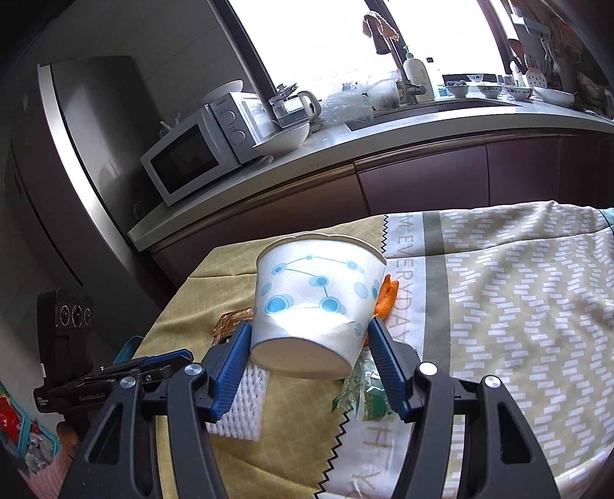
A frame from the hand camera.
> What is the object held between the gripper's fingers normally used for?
Holding drinks
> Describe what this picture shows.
A gripper with black and blue fingers holds a white paper cup with a blue dotted pattern over a cloth-covered table, with a kitchen counter, microwave and sink behind it.
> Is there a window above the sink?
Yes, there is a bright window above the sink.
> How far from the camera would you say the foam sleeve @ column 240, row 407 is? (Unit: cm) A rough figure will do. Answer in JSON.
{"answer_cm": 18}
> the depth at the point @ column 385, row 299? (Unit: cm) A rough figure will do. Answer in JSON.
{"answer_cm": 20}
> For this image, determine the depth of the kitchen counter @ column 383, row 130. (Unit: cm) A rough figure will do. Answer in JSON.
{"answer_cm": 43}
